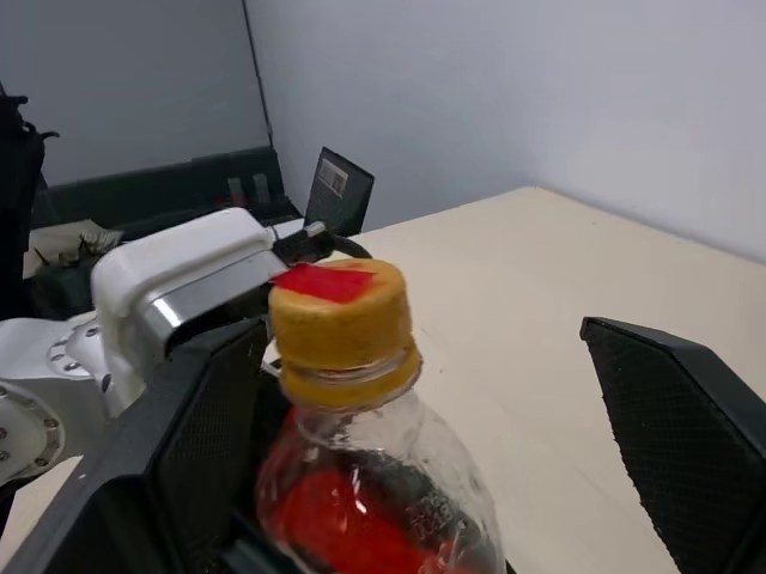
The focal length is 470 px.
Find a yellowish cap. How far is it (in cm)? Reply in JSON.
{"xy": [326, 335], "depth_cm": 8.4}
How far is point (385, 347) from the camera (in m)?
0.09
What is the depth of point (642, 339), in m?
0.08
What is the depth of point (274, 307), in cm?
8.9
